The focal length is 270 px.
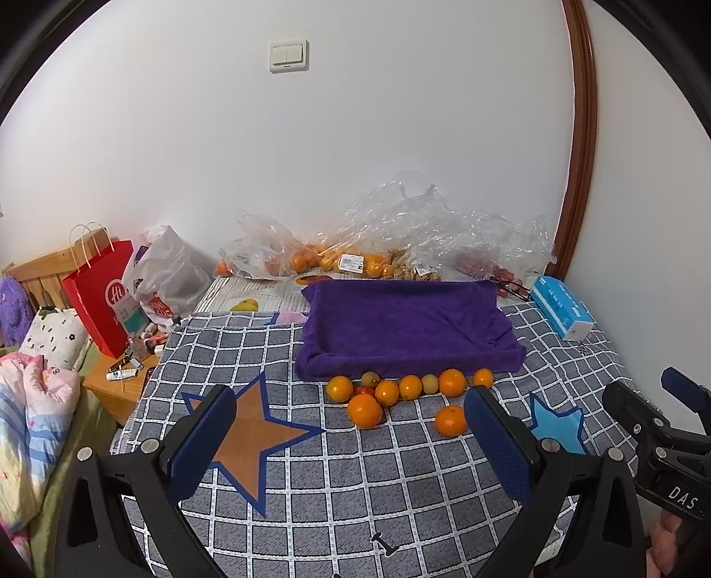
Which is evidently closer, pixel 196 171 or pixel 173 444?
pixel 173 444

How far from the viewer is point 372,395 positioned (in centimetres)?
33.4

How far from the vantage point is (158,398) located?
30.3 centimetres

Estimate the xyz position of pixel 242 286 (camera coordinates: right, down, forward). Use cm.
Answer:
(-23.5, -4.9, 56.1)

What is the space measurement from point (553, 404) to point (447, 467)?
0.700ft

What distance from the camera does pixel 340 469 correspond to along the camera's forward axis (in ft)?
0.860

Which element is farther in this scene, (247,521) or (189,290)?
(189,290)

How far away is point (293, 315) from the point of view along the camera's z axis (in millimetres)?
484

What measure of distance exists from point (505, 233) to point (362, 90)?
0.437 meters

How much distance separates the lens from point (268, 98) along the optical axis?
45.8 cm

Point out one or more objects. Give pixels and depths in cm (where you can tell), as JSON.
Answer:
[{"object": "lone orange", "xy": [450, 420], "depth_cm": 29.0}, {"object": "blue tissue pack", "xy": [562, 309], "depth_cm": 43.0}, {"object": "purple towel-lined tray", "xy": [407, 329], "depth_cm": 45.9}, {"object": "red paper bag", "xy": [99, 295]}]

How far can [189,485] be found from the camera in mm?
62

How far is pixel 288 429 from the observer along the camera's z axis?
11.85 inches

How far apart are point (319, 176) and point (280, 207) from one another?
122 mm

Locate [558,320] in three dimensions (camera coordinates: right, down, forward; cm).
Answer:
(42.4, 2.4, 44.2)

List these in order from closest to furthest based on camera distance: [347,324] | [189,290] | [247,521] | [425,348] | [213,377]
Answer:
[247,521]
[213,377]
[425,348]
[347,324]
[189,290]

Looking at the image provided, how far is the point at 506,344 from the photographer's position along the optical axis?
39.7cm

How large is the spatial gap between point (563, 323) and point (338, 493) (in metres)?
0.503
